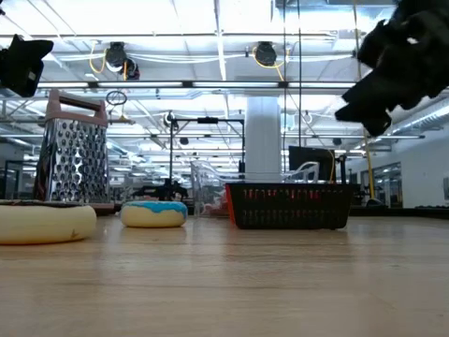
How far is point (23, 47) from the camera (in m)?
0.349
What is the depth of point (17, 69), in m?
0.350
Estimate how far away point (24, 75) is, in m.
0.377
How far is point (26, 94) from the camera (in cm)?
39.1
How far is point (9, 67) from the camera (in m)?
0.348
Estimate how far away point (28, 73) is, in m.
0.382
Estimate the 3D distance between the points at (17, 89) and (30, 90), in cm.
1.6
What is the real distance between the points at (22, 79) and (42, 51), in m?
0.064
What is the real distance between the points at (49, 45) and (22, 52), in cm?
3.9
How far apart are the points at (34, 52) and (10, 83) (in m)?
0.067
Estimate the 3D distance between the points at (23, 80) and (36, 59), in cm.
4.9
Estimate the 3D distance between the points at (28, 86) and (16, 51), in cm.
6.2
